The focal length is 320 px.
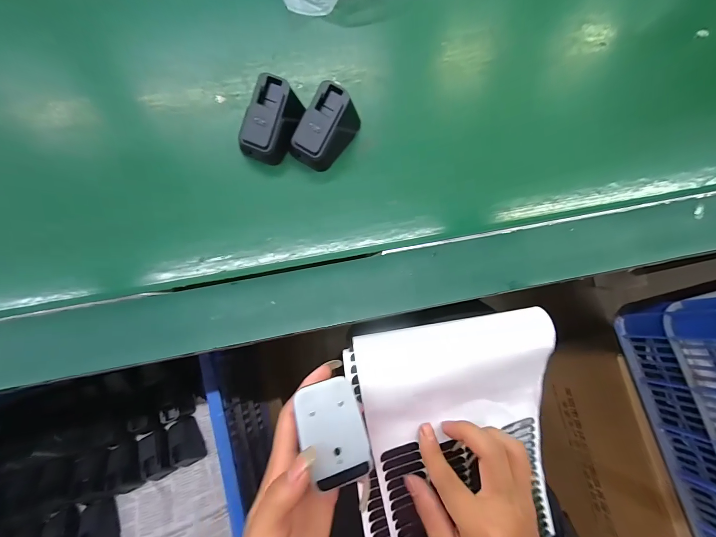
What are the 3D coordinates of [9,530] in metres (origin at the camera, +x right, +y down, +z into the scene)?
(-0.494, 0.371, 0.451)

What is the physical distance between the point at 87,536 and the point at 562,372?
36.06 inches

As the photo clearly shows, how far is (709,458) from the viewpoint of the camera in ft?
1.626

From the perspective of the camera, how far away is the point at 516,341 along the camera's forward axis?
0.279 meters

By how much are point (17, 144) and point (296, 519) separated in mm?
1639

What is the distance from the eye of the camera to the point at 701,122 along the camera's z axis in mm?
787

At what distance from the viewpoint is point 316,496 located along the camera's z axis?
0.234 meters

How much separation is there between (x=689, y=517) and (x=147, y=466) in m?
0.890

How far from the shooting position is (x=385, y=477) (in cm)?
27.9

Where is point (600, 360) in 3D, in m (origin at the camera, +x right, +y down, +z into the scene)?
(0.483, 0.182, 0.634)

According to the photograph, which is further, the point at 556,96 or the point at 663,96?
the point at 556,96

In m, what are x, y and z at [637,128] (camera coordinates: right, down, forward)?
(0.826, -0.416, 0.942)

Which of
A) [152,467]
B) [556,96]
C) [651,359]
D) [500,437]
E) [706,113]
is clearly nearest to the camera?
[500,437]

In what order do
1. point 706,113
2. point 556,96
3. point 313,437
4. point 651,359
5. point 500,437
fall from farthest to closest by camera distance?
1. point 556,96
2. point 706,113
3. point 651,359
4. point 500,437
5. point 313,437

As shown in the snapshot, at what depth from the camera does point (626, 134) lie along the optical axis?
97.1cm

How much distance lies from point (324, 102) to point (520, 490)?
0.355 meters

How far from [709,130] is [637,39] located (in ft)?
0.965

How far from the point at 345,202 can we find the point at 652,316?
3.498 ft

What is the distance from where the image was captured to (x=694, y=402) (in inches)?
19.39

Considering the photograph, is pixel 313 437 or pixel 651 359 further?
pixel 651 359

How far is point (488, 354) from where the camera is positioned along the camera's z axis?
11.24 inches

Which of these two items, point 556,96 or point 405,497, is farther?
point 556,96

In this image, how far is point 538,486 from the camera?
32.2 centimetres
